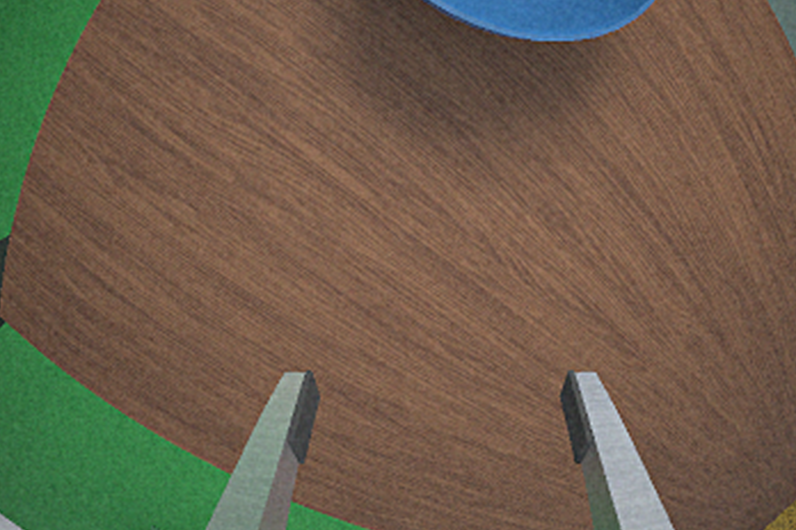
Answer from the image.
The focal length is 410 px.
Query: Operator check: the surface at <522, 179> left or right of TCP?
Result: right
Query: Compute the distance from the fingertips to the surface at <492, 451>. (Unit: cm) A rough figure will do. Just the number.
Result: 30
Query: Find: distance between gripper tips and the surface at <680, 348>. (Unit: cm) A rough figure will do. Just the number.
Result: 36
